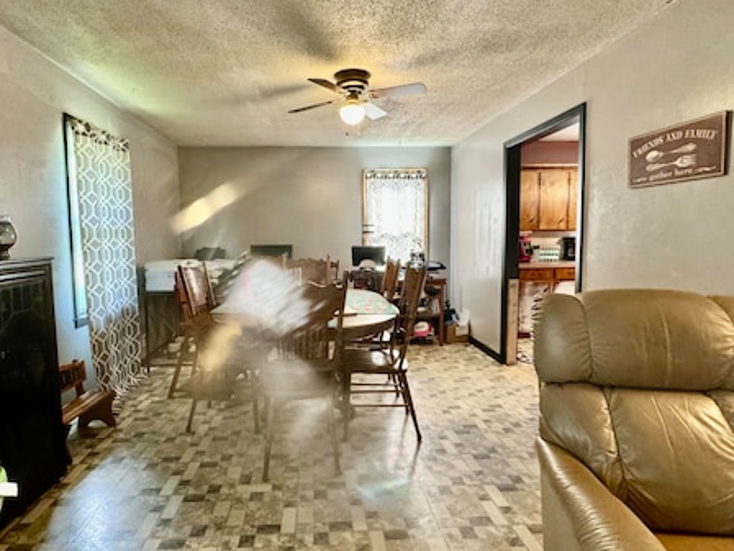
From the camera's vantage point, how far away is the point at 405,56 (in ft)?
8.97

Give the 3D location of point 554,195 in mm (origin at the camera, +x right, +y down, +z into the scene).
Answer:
(2250, -975, 5275)

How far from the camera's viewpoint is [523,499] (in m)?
2.13

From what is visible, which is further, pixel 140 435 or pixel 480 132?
pixel 480 132

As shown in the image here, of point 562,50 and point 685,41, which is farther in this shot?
point 562,50

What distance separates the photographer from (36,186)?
242 cm

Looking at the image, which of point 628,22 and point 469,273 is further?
point 469,273

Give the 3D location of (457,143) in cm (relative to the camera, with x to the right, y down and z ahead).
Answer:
(114, -171, 547)

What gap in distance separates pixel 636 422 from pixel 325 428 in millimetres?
1897

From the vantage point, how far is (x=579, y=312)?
1.51 metres

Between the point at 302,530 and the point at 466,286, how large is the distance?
3.84 meters

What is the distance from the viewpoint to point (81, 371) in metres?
2.56

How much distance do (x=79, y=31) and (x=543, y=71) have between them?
3041mm

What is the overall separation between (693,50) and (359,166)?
3909mm

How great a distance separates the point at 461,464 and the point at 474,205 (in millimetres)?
3229

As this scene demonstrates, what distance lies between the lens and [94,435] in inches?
102

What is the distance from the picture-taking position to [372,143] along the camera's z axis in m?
5.45

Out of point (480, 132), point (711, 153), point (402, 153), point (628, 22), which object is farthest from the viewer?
point (402, 153)

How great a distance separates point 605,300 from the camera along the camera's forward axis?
5.02ft

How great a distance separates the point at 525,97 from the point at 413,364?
8.65ft

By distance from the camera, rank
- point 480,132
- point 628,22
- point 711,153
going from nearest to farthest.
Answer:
point 711,153 < point 628,22 < point 480,132

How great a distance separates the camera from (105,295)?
308 cm

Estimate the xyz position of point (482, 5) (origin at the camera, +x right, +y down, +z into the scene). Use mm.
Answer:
(575, -1373, 2150)
